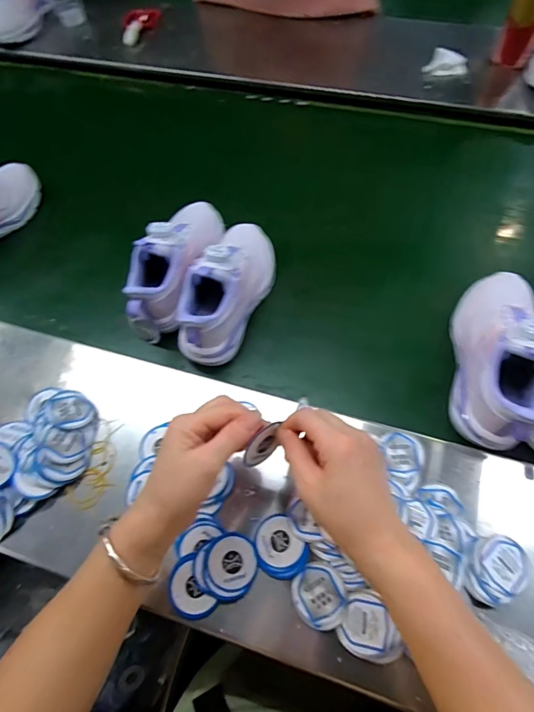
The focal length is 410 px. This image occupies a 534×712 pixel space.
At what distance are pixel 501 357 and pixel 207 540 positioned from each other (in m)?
0.343

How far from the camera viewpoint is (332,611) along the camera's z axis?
14.56 inches

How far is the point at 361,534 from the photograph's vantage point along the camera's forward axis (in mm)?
277

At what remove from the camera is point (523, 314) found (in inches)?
17.49

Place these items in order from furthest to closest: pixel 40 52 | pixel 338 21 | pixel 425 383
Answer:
1. pixel 40 52
2. pixel 338 21
3. pixel 425 383

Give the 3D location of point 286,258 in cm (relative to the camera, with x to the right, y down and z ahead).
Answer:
(2.8, -13.6, 57.4)

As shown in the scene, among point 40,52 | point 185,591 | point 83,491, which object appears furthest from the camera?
point 40,52

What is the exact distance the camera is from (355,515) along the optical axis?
28.0cm

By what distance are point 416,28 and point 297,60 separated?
221mm

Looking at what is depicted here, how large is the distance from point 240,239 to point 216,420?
11.89 inches

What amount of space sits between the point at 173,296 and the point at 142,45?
57.7 cm

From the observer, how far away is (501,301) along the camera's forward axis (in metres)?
0.476

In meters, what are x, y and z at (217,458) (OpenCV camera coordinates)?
(-0.037, 0.077, 0.309)

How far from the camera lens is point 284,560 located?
0.391 meters

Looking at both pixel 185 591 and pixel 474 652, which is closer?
pixel 474 652

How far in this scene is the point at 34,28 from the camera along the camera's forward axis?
0.796 meters

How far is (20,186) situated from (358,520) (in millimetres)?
670

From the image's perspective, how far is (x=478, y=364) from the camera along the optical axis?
0.438 meters

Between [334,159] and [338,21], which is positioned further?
[338,21]

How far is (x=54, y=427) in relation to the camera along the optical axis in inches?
17.24

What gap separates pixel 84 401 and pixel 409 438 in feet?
1.200

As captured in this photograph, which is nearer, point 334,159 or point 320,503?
point 320,503

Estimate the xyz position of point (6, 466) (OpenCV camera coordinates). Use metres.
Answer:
(-0.271, 0.115, 0.430)
